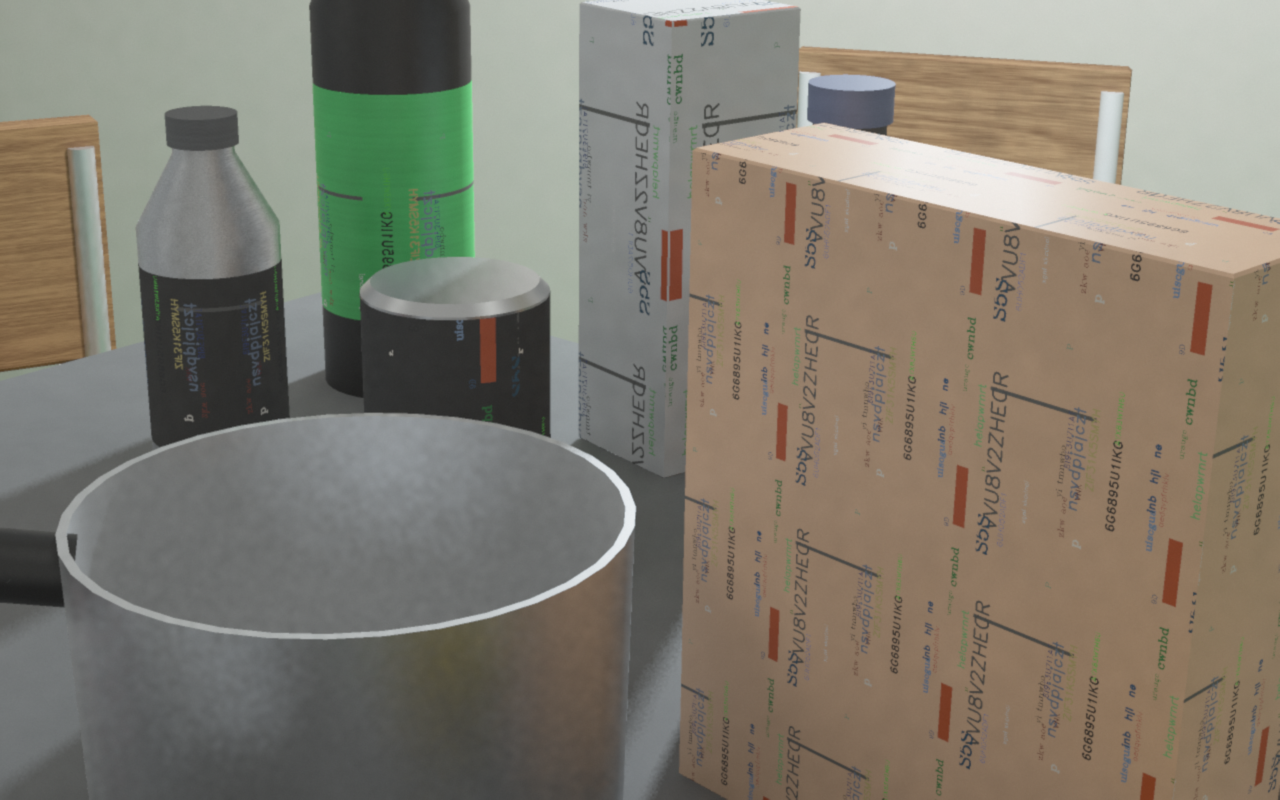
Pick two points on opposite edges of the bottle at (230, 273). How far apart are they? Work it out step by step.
Real span ≈ 5.9 cm
Edge pixels: (139, 280), (281, 270)
Span in pixels = √((281 − 139)² + (280 − 270)²) = 142 px
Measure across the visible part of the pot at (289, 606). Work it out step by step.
Real span ≈ 16.8 cm
Edge pixels: (49, 606), (630, 606)
Span in pixels = 630 − 49 = 581 px
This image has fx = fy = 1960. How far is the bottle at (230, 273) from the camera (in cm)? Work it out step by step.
Distance from the camera = focal length × real span ÷ span in pixels = 1960 × 5.9 ÷ 142 = 81.4 cm
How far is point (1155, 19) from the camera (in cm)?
287.4
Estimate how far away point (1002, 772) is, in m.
0.526
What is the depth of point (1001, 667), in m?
0.518
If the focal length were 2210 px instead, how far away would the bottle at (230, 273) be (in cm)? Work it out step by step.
Distance from the camera = focal length × real span ÷ span in pixels = 2210 × 5.9 ÷ 142 = 91.8 cm
